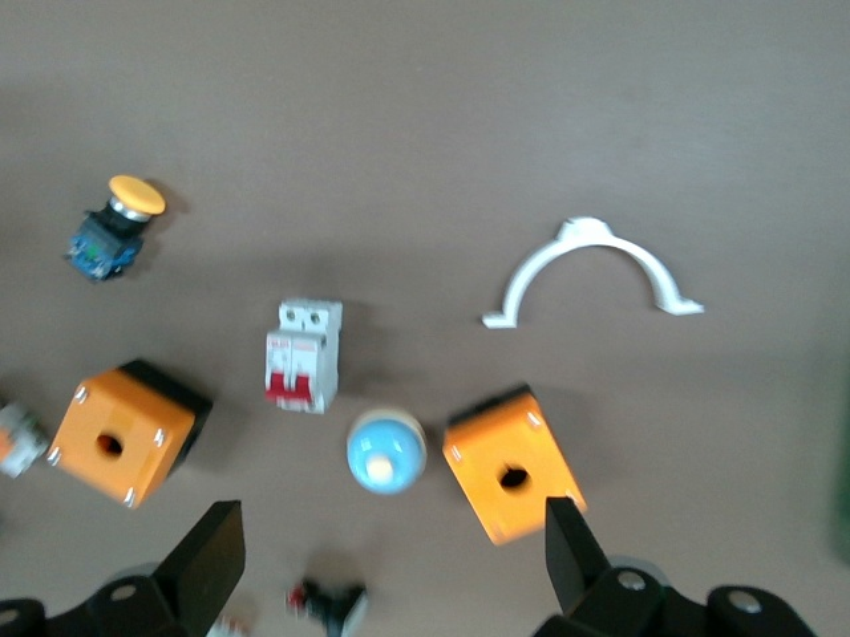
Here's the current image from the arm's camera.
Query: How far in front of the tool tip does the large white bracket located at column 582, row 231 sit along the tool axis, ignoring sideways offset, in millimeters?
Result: 210 mm.
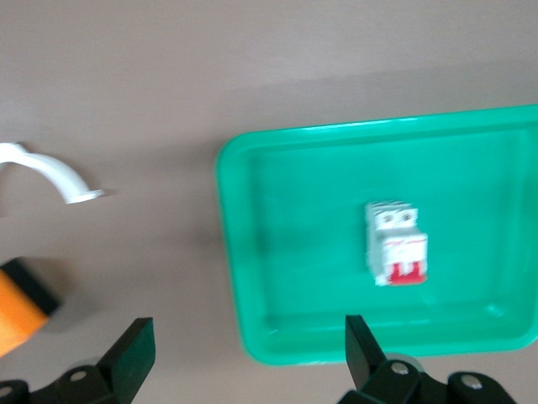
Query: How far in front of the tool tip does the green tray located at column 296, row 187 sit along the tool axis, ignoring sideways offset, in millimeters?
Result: 178 mm.
